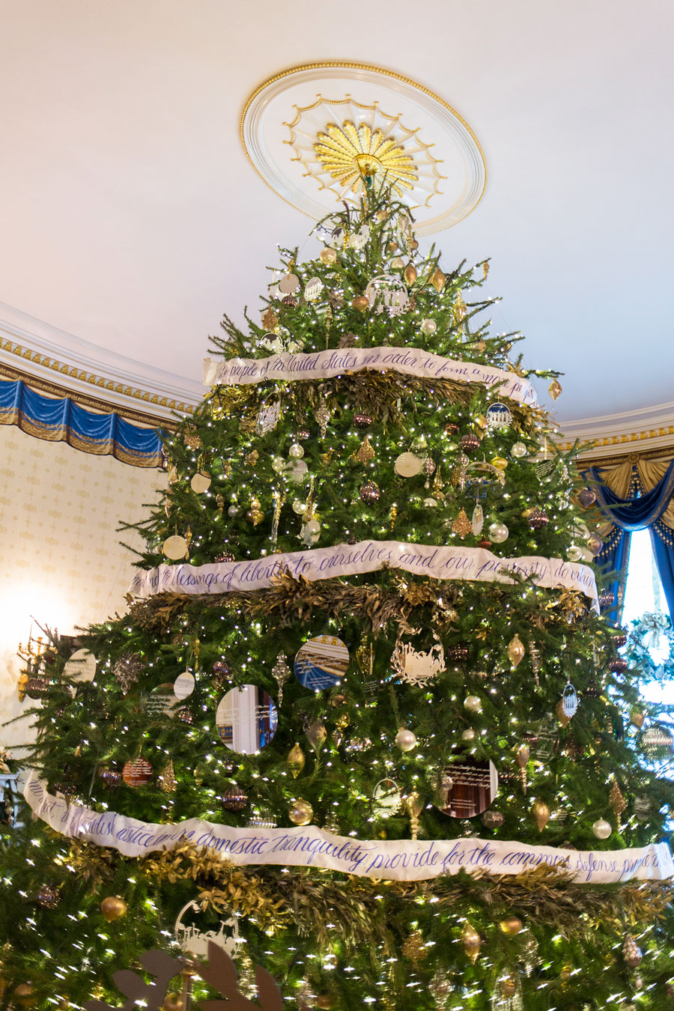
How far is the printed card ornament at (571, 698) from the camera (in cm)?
199.8
